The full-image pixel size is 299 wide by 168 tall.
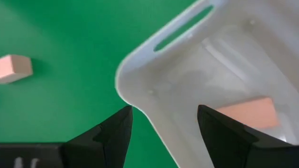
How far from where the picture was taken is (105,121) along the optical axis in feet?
0.254

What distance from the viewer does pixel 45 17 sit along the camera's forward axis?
0.238 meters

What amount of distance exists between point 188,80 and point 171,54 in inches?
1.41

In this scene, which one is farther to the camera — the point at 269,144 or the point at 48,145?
the point at 269,144

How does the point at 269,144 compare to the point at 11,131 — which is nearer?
the point at 269,144

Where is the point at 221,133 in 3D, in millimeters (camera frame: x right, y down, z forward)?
(36, 25, 75)

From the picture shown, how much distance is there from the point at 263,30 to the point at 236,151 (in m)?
0.145

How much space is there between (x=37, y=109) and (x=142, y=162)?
18.8 cm

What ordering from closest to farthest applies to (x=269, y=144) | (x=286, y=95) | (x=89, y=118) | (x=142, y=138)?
(x=269, y=144) < (x=286, y=95) < (x=142, y=138) < (x=89, y=118)

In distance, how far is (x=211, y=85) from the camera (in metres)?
0.170

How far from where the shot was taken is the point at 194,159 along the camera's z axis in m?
0.172

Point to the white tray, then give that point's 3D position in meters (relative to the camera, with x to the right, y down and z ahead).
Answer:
(153, 70), at (0.005, -0.016, 0.181)

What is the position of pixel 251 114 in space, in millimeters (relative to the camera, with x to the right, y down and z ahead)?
(95, 29, 143)

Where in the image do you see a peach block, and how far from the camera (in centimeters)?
(246, 112), 14.4 centimeters

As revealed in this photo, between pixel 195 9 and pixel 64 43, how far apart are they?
0.667ft

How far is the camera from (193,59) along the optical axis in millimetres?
176

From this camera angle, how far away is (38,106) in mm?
244

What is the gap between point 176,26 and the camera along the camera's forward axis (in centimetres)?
10.6

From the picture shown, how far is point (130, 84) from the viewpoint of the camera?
142 mm
